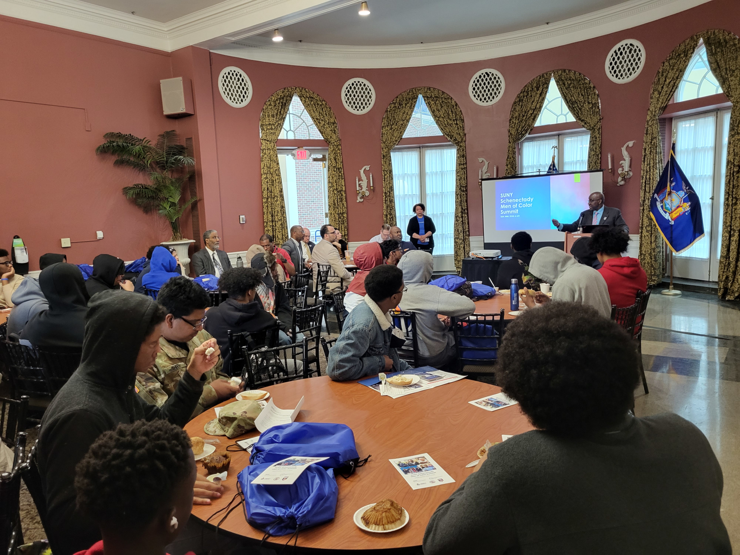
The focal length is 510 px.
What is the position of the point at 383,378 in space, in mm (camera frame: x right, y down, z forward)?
(66, 502, 2549)

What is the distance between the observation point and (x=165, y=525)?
3.46 ft

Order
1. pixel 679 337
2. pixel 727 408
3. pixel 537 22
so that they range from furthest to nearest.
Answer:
pixel 537 22, pixel 679 337, pixel 727 408

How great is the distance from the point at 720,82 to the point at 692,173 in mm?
1496

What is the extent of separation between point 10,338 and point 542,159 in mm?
9241

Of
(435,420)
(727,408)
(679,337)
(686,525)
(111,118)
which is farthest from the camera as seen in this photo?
(111,118)

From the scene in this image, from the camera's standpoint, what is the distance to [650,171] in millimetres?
8383

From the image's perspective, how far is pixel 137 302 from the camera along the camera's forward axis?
159 cm

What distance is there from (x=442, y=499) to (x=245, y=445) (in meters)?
0.80

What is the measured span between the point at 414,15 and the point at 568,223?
4.42 metres

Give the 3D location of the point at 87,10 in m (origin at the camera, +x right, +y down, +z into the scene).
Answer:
(-4.05, -3.83, 7.34)

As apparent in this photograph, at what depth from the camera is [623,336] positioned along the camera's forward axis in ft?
3.44

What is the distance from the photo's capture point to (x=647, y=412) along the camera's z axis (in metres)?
3.84

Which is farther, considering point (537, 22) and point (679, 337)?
point (537, 22)

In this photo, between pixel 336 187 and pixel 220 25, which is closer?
pixel 220 25

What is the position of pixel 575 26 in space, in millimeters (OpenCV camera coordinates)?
(3656, -4466, 9102)

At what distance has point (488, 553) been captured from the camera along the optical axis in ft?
3.30

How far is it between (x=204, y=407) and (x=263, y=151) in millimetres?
7541

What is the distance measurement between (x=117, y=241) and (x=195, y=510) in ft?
24.1

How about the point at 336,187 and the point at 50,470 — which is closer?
the point at 50,470

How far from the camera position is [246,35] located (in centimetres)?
812

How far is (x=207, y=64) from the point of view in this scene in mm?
8461

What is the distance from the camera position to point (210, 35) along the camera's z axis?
7.99 meters
